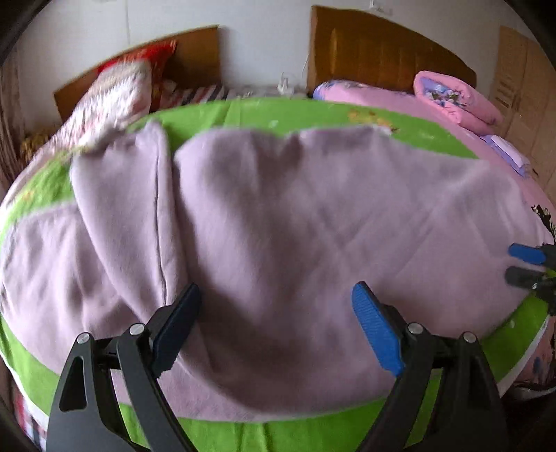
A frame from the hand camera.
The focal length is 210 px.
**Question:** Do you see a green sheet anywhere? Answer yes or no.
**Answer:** Yes.

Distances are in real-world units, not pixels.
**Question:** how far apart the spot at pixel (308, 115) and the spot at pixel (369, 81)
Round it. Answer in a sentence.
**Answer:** The 3D distance between the spot at pixel (308, 115) and the spot at pixel (369, 81) comes to 126 centimetres.

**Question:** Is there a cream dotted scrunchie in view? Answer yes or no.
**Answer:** No.

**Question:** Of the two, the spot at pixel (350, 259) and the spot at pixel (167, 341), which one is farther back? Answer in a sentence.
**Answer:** Checking the spot at pixel (350, 259) against the spot at pixel (167, 341), the farther from the camera turns out to be the spot at pixel (350, 259).

